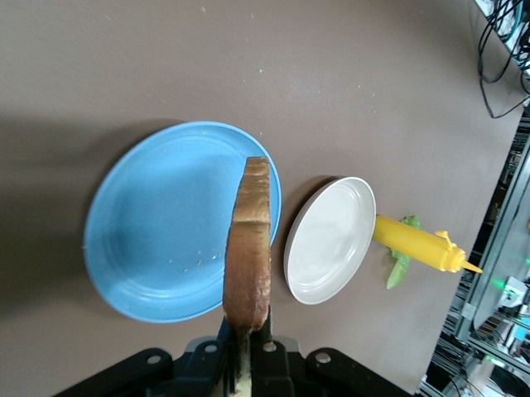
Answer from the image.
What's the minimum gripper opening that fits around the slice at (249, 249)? About 1.8 cm.
